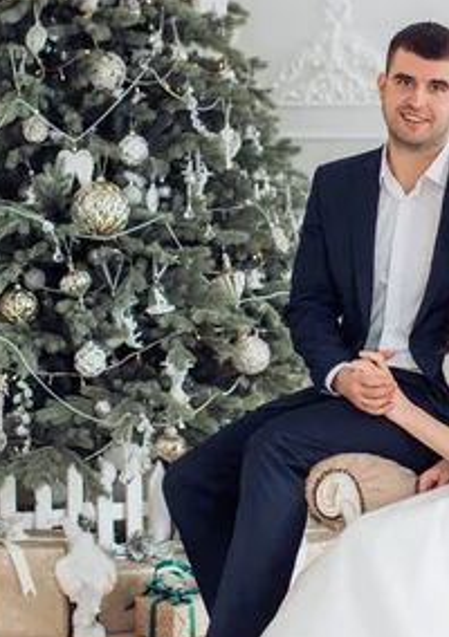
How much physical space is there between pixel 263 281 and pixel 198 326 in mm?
278

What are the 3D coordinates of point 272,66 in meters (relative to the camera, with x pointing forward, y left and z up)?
(6.29, -0.18, 0.93)

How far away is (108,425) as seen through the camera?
498 cm

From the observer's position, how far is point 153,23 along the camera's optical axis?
5.24m

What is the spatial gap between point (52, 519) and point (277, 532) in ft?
5.14

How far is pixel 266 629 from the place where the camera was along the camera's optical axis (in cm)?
349

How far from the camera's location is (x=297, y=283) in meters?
4.14

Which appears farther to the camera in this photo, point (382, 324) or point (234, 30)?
point (234, 30)

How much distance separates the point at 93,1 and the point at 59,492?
149 cm

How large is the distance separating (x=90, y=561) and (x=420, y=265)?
4.72 ft

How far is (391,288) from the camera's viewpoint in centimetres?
398

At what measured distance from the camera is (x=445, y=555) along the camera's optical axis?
3297 millimetres

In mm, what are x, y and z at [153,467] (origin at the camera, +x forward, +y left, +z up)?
(5291, 216, -458)

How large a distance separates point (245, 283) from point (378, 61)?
1243 millimetres

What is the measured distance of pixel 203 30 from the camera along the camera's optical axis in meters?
5.23

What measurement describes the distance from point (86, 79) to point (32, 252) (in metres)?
0.55

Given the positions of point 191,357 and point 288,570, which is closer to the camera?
point 288,570

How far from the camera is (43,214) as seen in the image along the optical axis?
504cm

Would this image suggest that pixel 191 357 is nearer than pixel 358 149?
Yes

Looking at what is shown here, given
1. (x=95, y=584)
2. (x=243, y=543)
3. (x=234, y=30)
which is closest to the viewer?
(x=243, y=543)

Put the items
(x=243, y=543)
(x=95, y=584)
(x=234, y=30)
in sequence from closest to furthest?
(x=243, y=543), (x=95, y=584), (x=234, y=30)

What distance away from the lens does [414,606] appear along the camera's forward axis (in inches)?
127

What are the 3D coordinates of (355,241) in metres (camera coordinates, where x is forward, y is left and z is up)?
(4.01, -0.31, 0.18)
